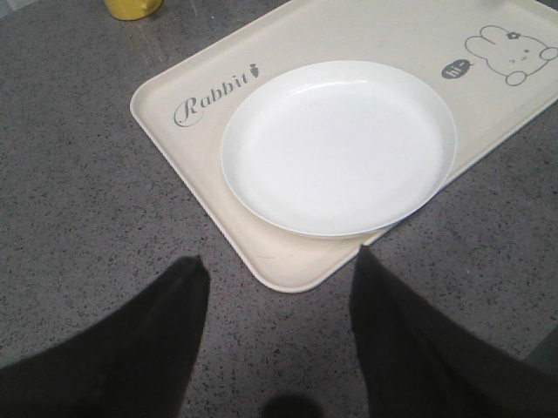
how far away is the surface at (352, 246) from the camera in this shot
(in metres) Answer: The depth is 0.314 metres.
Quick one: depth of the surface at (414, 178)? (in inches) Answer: About 13.0 inches from the camera.
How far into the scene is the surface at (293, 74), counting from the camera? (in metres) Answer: Somewhere near 0.396 metres.
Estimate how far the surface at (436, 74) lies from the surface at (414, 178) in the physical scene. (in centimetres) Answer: Approximately 12.7 centimetres.
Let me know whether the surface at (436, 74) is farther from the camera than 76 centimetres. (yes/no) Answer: No
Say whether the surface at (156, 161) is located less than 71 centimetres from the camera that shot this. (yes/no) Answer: Yes
